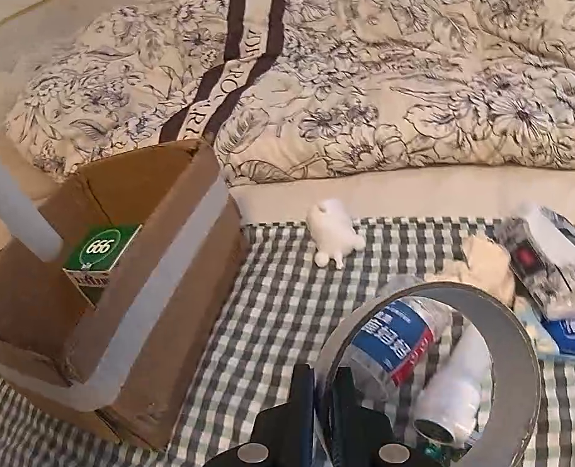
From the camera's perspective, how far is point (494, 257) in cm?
30.7

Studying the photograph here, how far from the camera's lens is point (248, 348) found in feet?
1.173

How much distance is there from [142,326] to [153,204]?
23.0 centimetres

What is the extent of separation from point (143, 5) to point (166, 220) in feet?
2.779

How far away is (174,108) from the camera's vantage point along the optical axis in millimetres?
706

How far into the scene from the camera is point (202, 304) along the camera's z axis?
1.169 feet

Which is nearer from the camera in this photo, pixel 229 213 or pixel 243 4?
pixel 229 213

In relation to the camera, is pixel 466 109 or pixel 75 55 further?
pixel 75 55

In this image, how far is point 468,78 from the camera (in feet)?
1.635

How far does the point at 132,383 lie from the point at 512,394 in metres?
0.246

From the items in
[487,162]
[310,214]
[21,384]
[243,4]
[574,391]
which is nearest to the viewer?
[574,391]

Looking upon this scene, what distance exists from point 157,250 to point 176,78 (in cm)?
63.5

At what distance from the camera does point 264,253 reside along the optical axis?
1.498ft

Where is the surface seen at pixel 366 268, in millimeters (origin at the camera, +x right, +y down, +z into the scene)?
(82, 36, 396)

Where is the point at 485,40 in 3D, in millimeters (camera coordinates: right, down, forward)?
(355, -372, 591)

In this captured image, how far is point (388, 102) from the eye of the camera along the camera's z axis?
1.654ft

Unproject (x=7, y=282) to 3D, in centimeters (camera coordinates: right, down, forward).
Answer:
(-32.3, 4.5, 36.0)

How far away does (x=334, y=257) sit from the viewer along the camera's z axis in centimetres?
40.2

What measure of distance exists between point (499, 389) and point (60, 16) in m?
1.961

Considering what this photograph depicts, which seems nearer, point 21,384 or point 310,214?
point 21,384

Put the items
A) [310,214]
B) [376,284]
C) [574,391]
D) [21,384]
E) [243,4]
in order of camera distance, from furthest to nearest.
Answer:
[243,4] > [310,214] > [376,284] > [21,384] > [574,391]

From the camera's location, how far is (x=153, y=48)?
806 millimetres

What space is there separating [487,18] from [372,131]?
387 mm
